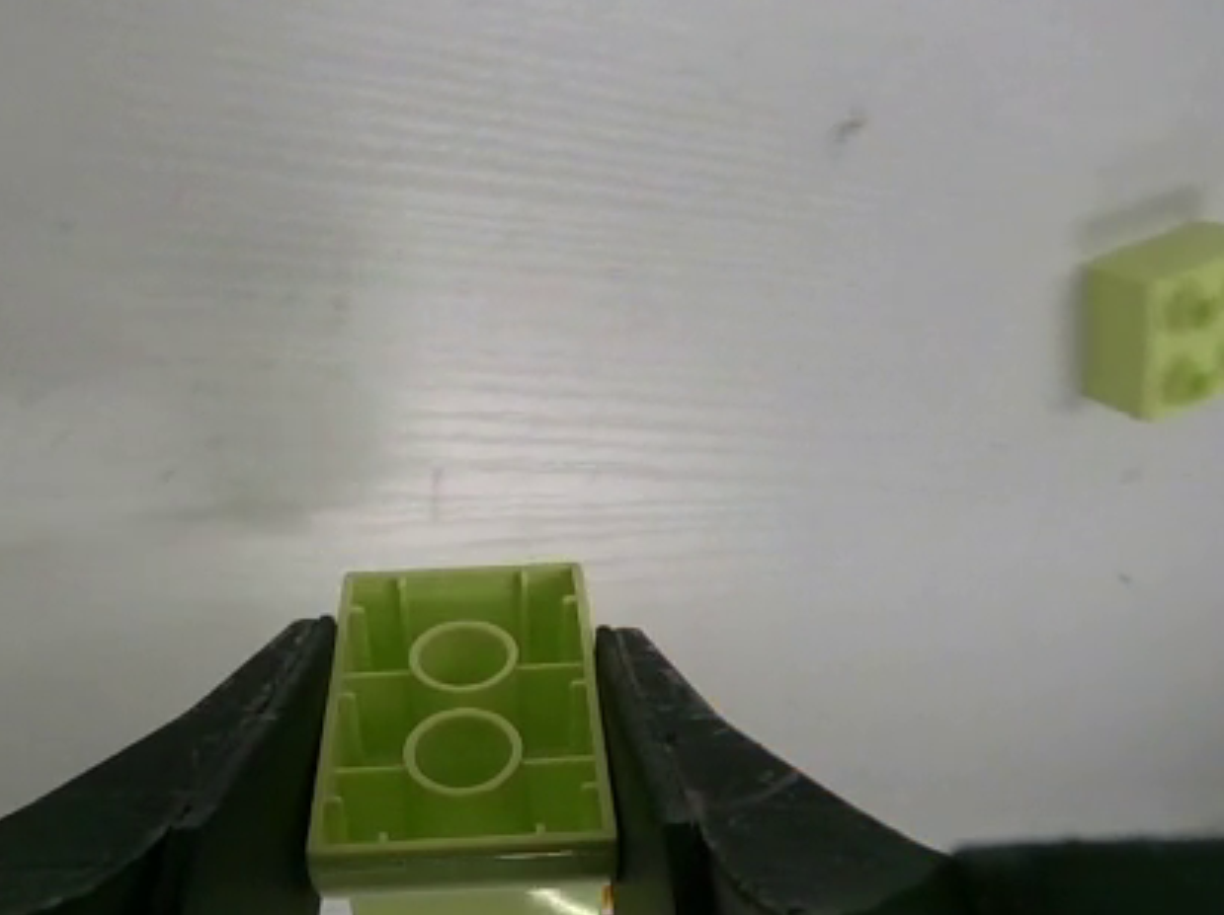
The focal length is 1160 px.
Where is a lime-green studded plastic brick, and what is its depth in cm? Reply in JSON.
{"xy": [1183, 306], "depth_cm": 23.1}
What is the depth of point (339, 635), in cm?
14.0
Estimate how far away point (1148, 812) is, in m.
0.330
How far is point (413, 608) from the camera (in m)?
0.147
